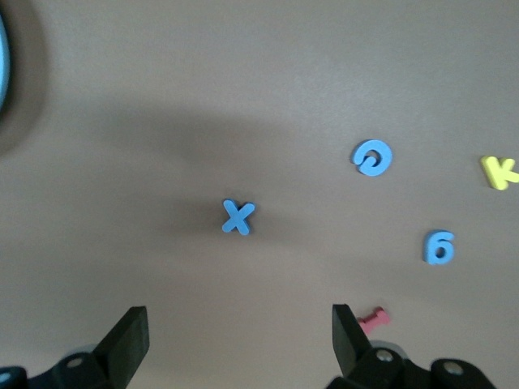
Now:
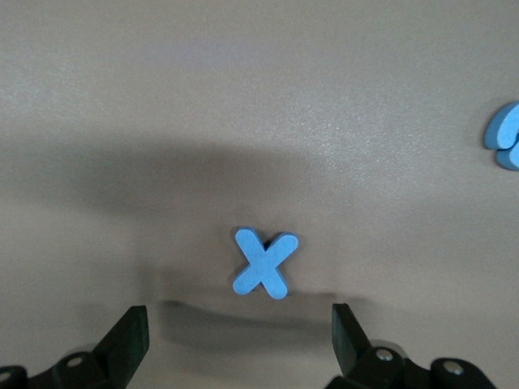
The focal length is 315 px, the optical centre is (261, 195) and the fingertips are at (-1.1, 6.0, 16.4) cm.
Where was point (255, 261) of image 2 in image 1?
[233, 216]
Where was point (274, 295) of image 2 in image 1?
[242, 233]
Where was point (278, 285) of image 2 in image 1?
[244, 228]
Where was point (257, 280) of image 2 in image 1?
[234, 225]
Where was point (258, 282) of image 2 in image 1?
[234, 226]
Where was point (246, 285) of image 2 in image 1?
[228, 227]
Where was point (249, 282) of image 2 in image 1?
[230, 226]
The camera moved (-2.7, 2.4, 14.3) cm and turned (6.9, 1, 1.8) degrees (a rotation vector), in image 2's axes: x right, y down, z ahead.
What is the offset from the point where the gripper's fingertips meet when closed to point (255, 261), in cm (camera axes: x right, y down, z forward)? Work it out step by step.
Match in image 1: (233, 216)
Lens distortion: small
Without the rotation = (233, 216) rotated by (-6.9, -1, -1.8) degrees = (228, 256)
Shift in x = 228 - 255 = -27 px
Pixels from centre = 228 - 261 = -33 px
Depth = (focal length · move right - pixels from centre · move ahead) / shift = (315 · (-2.7) - (-33) · 14.3) / (-27) = (-850.5 - (-471.9)) / (-27) = -378.6 / (-27) = 14.0 cm
Right of the camera = (x - centre x) · depth / focal length = (255 - 261) · 14.0 / 315 = -0.3 cm
Down from the camera = (y - centre y) · depth / focal length = (261 - 195) · 14.0 / 315 = 2.9 cm
Offset = (right, down, depth) - fingertips = (-0.3, 2.9, 14.0) - (-1.1, 6.0, 16.4) = (0.8, -3.1, -2.4) cm
Between the fingers? no
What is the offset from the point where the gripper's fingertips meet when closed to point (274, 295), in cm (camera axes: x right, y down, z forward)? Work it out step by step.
Match in image 1: (242, 233)
Lens distortion: small
Without the rotation = (242, 233) rotated by (-6.9, -1, -1.8) degrees = (238, 273)
Shift in x = 238 - 274 = -36 px
Pixels from centre = 238 - 261 = -23 px
Depth = (focal length · move right - pixels from centre · move ahead) / shift = (315 · (-2.7) - (-23) · 14.3) / (-36) = (-850.5 - (-328.9)) / (-36) = -521.6 / (-36) = 14.5 cm
Right of the camera = (x - centre x) · depth / focal length = (274 - 261) · 14.5 / 315 = 0.6 cm
Down from the camera = (y - centre y) · depth / focal length = (295 - 195) · 14.5 / 315 = 4.6 cm
Offset = (right, down, depth) - fingertips = (0.6, 4.6, 14.5) - (-1.1, 6.0, 16.4) = (1.7, -1.4, -1.9) cm
Between the fingers? maybe
